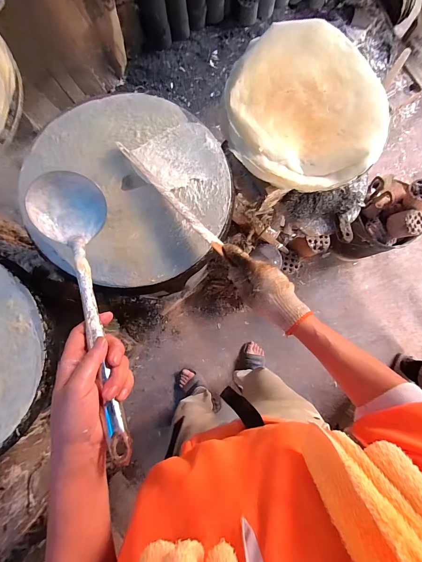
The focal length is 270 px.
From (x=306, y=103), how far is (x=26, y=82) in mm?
1247

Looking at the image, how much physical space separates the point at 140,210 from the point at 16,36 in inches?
46.63

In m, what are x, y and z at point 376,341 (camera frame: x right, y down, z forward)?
(0.822, 0.298, 1.325)

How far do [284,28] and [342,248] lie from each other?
909mm

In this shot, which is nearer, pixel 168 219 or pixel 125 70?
pixel 168 219

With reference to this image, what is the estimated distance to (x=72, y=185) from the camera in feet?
1.170

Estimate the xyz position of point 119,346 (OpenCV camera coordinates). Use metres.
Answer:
(-0.103, 0.073, 0.302)

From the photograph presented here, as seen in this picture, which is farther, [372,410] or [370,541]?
[372,410]

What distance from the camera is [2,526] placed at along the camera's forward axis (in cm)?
61.3

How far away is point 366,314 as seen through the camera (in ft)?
4.411

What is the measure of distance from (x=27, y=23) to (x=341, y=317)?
1837 millimetres

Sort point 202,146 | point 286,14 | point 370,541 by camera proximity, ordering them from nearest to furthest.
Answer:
point 370,541 → point 202,146 → point 286,14

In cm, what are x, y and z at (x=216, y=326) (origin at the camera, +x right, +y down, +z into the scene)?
(2.7, 22.0, 129.7)

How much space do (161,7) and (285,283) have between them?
138.0 centimetres

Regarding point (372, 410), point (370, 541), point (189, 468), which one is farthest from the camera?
point (372, 410)

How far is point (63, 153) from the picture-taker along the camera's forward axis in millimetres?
484

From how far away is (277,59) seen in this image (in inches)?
23.28

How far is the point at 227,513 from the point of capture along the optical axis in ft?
0.724

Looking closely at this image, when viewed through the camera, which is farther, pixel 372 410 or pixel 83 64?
pixel 83 64

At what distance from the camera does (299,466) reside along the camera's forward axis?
239mm

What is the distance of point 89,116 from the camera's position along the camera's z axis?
1.625ft

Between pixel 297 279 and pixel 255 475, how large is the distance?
1.159 metres

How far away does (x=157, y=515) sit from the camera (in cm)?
25.8
